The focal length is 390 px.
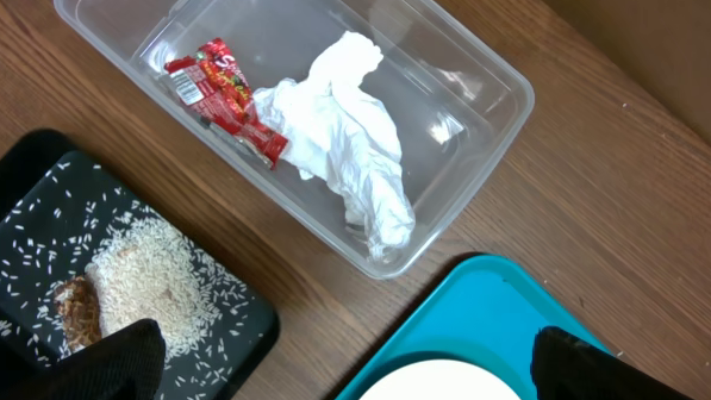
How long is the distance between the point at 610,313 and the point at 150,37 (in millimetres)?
525

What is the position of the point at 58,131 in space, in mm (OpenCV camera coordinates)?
(-274, -63, 351)

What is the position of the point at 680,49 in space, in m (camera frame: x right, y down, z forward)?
(0.290, -0.134, 0.347)

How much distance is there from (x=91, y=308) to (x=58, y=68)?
0.747ft

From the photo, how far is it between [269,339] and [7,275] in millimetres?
238

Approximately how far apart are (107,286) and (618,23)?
21.13 inches

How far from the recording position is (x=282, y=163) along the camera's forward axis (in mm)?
367

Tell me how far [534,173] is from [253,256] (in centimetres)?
29.0

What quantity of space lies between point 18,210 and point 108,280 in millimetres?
103

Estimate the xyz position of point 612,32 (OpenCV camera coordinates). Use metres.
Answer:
(0.255, -0.166, 0.385)

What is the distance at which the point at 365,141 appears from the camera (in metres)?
0.316

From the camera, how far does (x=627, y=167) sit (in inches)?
15.92

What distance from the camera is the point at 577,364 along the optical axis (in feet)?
0.256

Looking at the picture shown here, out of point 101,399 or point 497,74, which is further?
point 497,74

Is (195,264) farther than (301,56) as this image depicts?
No

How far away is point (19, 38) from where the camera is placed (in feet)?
1.182

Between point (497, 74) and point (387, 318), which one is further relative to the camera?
point (387, 318)

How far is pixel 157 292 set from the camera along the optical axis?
1.131 feet

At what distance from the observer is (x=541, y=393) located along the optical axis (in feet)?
0.303

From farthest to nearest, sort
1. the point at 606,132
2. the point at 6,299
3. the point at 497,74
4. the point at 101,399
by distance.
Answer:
the point at 606,132 → the point at 6,299 → the point at 497,74 → the point at 101,399

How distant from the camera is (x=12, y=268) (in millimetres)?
335

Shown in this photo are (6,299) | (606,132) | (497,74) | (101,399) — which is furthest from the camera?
(606,132)

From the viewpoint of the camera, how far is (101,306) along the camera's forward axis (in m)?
0.339
